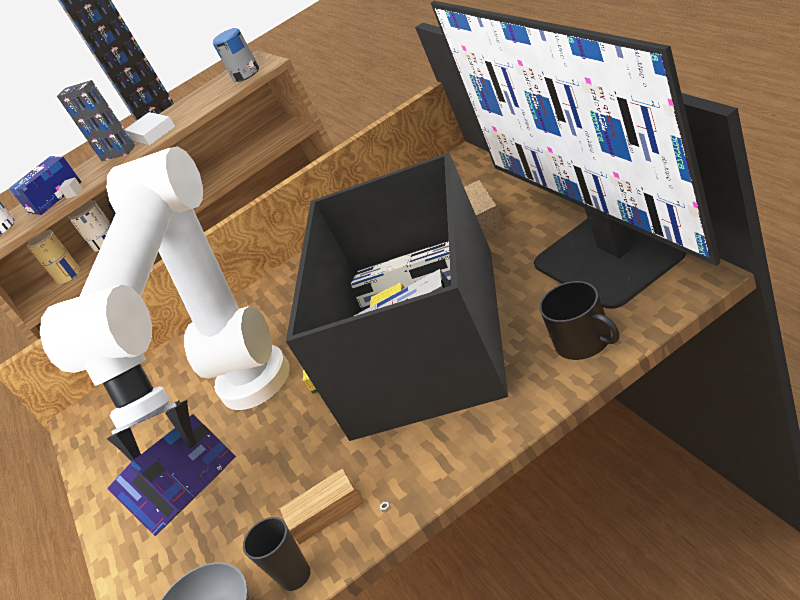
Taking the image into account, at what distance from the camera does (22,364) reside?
5.607 feet

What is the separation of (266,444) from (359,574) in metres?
0.347

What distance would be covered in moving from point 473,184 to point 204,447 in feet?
2.406

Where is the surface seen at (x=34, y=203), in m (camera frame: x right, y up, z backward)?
(-0.829, 0.219, -2.007)

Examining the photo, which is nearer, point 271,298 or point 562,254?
point 562,254

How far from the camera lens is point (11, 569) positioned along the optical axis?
2.555 m

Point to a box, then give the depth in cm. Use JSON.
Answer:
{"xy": [170, 475], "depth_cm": 123.5}

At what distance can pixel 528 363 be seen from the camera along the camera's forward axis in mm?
1357

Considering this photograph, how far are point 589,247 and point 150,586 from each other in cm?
88.1

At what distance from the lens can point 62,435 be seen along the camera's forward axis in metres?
1.715

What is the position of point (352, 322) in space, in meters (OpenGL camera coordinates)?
(-0.066, -0.031, -1.235)

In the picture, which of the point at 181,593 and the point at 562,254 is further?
the point at 562,254

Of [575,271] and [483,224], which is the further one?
[483,224]

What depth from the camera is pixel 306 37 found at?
5169 millimetres

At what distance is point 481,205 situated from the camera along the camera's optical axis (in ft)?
5.404

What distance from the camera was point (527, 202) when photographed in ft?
5.559

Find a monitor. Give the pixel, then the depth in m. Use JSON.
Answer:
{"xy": [588, 142], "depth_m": 1.283}

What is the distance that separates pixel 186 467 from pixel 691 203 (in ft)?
2.581

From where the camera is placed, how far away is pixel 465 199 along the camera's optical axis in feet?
4.950
